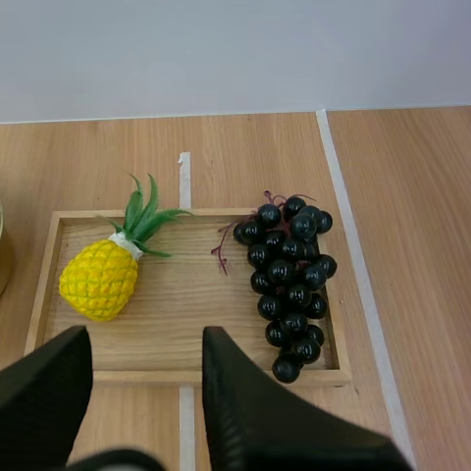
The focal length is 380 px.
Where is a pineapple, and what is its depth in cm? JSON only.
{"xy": [98, 280], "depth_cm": 29.3}
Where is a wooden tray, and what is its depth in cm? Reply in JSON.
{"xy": [184, 294], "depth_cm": 34.5}
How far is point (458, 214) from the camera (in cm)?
37.9
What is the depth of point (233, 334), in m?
0.33
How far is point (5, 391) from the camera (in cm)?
7.5
